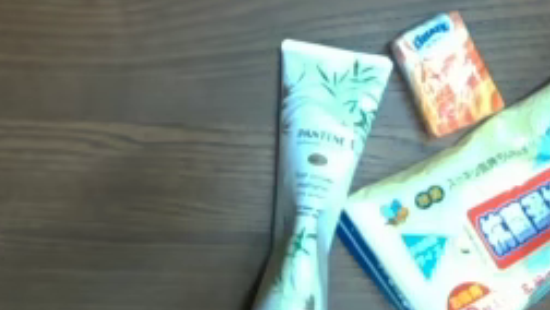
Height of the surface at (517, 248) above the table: 4.9 cm
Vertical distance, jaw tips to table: 39.6 cm
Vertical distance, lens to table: 49.5 cm
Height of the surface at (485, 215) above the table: 4.0 cm
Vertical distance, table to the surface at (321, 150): 3.8 cm
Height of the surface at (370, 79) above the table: 1.7 cm
